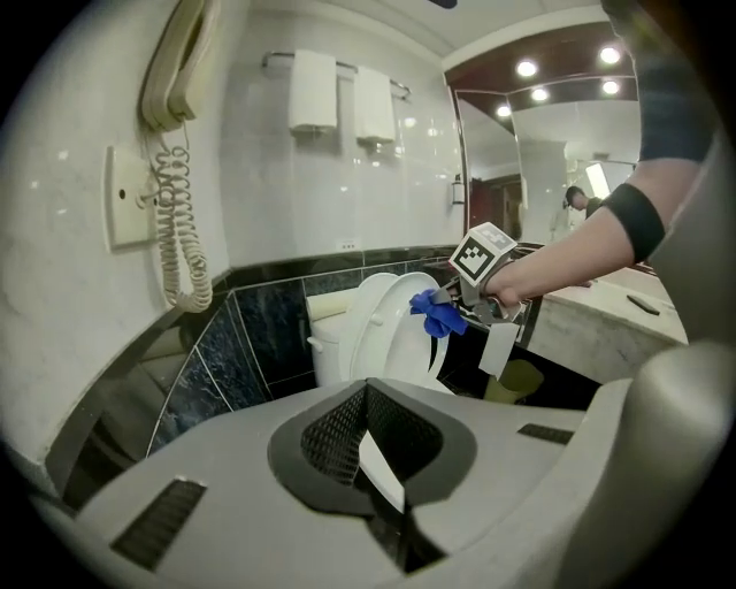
Determine whether the cloth at 437,313 is positioned at a distance of less than 0.2 metres from the camera. Answer: Nope
Estimate how far from the lens pixel 229,163 is. Tell me briefly. Answer: It's 0.362 metres away.
Give me the range from the camera to pixel 248,227. Tell me briefly. Answer: Its depth is about 0.451 metres.
What's the camera's distance to pixel 314,154? Tell me briefly. Answer: 0.475 metres or so.
depth from camera for pixel 343,406
Tell me briefly. Answer: Pixel 343,406 sits about 0.080 metres away.
For pixel 225,252 and pixel 408,394, whose distance to the camera is larger? Tell me briefly. Answer: It would be pixel 225,252.
